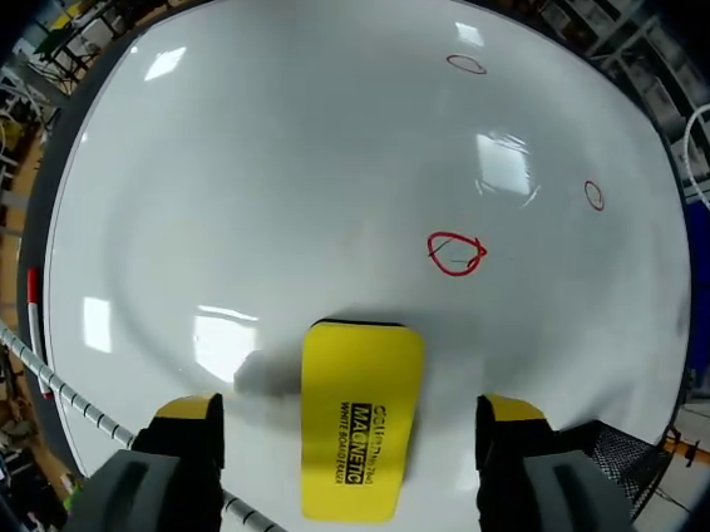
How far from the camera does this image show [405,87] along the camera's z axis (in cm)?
14.5

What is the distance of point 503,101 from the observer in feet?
0.488

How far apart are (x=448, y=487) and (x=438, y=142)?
21.5 cm

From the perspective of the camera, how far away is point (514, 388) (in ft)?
0.411

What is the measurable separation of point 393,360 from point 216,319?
0.301 ft

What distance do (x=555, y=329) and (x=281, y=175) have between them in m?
0.189

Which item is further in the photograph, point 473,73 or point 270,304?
point 473,73

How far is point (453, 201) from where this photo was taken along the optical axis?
0.446 feet

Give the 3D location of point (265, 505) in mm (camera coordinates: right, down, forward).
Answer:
(-58, 152, 110)

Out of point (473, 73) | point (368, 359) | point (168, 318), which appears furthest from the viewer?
point (473, 73)

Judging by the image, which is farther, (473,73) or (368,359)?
(473,73)

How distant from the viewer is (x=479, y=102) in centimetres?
14.7

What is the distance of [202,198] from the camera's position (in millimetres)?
131

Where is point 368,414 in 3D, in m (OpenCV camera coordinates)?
(0.006, 0.061, 0.096)

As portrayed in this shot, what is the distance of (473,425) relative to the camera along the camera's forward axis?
0.399 ft

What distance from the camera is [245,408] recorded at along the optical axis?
0.118 metres

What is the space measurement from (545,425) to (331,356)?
84 millimetres
